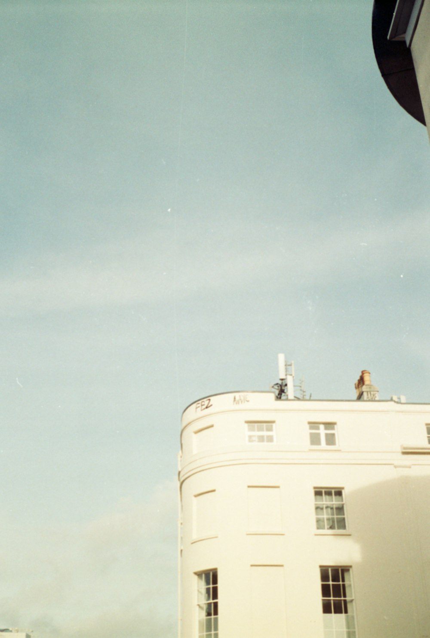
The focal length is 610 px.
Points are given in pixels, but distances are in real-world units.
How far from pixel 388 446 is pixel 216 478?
906cm

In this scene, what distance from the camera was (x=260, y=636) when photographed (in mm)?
26547

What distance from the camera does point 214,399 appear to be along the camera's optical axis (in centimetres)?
3238

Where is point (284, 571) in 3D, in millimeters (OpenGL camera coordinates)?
(3173, -11584, -27906)

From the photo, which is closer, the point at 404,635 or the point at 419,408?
the point at 404,635

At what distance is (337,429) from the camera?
31828mm

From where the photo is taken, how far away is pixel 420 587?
2802 cm

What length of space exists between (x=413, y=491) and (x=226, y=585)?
34.1 feet

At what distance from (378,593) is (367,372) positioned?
12720 mm

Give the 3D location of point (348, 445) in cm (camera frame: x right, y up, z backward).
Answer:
(687, -650, -3133)

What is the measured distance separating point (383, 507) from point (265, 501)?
19.0 feet

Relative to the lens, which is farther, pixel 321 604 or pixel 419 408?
pixel 419 408

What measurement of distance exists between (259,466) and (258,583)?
5400mm

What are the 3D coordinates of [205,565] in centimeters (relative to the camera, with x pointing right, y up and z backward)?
(-46, -1164, -2872)

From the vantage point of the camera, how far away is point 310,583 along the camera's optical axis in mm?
27766

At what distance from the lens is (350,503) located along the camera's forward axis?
29.8m

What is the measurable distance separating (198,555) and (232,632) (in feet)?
12.7

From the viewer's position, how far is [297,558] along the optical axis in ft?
92.6

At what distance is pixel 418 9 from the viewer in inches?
437

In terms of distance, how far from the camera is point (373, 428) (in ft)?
104
